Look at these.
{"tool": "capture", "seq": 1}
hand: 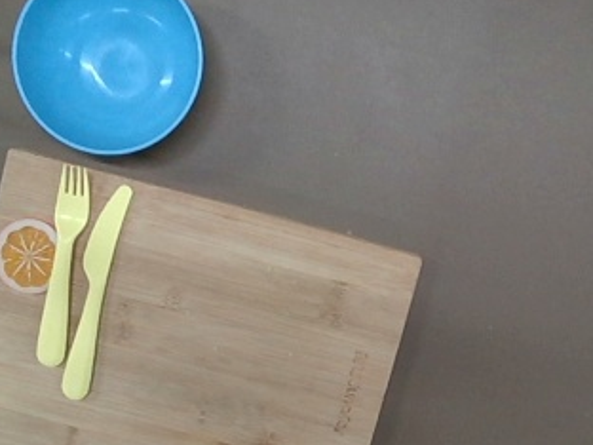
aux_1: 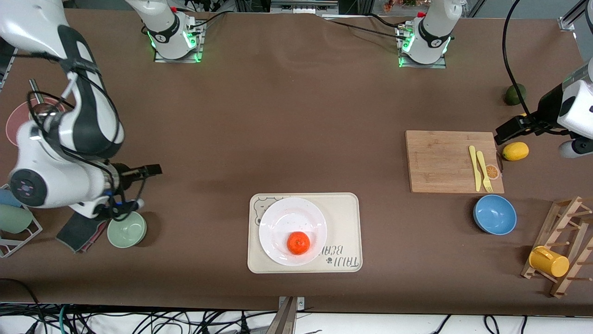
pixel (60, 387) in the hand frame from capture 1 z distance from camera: 58.3 centimeters
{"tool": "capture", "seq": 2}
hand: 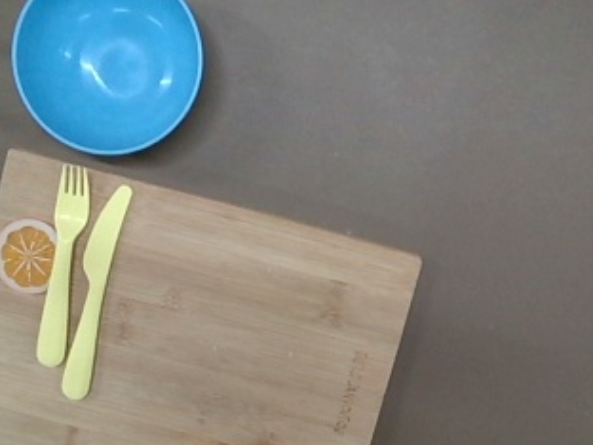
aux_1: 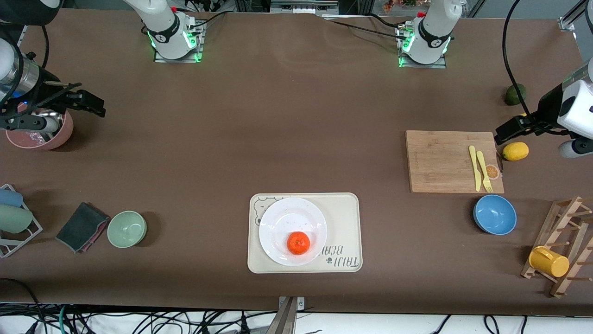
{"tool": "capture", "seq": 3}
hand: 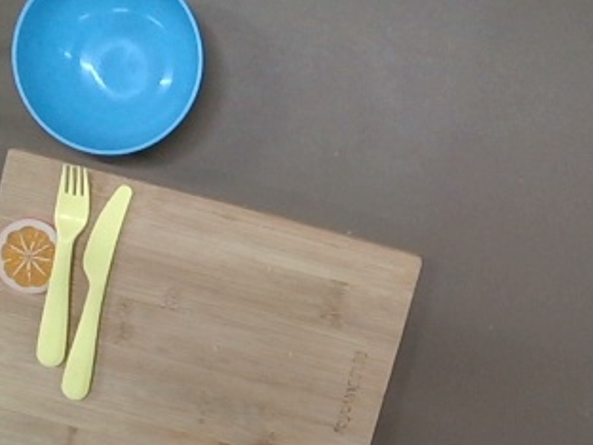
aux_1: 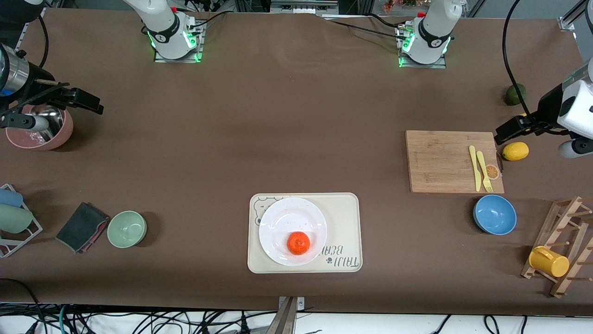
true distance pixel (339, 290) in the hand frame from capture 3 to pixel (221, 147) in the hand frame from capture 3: 14.4 centimeters
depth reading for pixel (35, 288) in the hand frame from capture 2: 57.4 centimeters
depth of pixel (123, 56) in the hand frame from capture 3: 56.3 centimeters
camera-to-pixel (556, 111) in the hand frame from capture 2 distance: 57.0 centimeters
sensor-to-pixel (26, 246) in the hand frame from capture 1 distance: 57.2 centimeters
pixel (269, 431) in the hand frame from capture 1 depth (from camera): 58.1 centimeters
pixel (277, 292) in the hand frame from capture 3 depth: 57.2 centimeters
